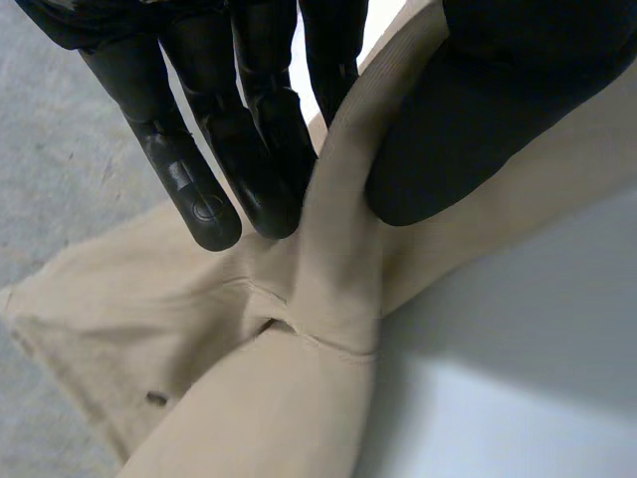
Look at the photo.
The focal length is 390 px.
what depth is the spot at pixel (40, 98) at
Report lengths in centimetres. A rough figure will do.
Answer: about 42 centimetres
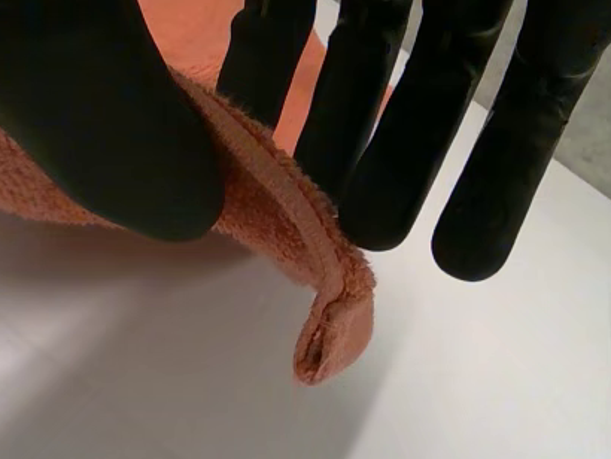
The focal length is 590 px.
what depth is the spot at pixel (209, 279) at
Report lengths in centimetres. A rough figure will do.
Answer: about 22 centimetres
